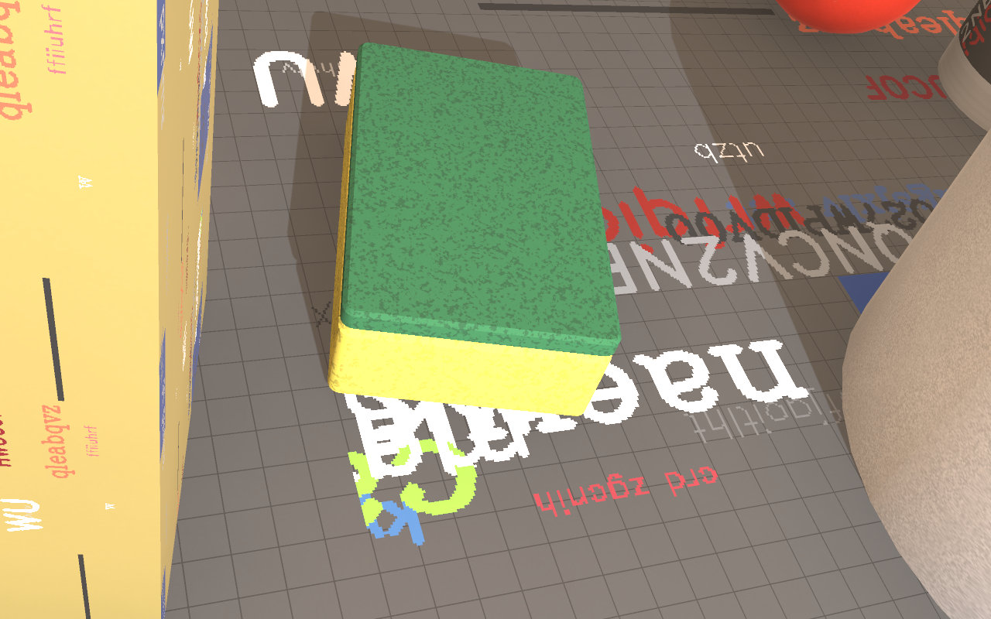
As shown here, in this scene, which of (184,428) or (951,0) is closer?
(184,428)

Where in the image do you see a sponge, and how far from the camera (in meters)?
(470, 237), 0.251 meters

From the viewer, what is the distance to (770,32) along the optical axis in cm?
40.3

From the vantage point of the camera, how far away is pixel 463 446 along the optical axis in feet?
0.824

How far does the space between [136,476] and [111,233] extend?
52 millimetres

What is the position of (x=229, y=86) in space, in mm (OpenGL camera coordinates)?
(-78, 65, -313)

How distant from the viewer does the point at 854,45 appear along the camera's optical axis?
411mm

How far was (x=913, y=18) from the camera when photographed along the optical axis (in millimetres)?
436

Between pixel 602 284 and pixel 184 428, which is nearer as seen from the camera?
pixel 184 428

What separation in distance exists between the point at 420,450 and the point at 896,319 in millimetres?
123

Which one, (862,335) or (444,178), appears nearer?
(444,178)

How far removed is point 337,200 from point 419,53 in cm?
4.6

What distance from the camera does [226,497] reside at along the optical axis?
0.229 meters

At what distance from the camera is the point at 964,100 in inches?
15.60

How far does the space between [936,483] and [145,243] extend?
19.4cm

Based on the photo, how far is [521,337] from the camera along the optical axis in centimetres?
23.7

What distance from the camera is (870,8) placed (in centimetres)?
37.8

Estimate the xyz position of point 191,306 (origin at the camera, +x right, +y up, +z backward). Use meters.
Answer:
(-0.057, 0.001, -0.202)
